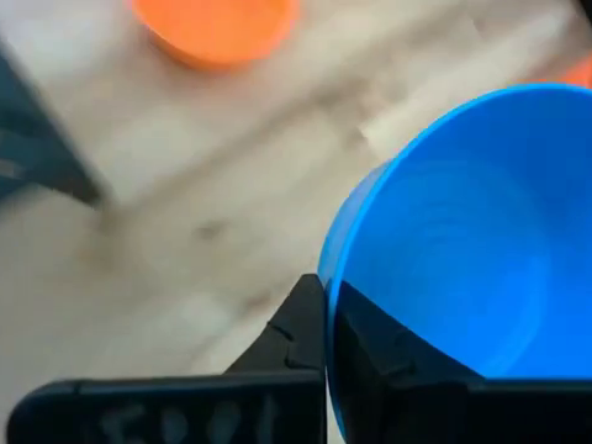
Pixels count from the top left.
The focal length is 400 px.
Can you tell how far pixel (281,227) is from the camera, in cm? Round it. 32 cm
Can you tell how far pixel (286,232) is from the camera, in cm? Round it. 32 cm
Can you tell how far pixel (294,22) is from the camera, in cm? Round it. 34 cm
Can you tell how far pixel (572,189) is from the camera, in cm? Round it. 14 cm
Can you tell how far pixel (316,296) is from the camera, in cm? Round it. 9 cm
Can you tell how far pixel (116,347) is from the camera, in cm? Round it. 28 cm
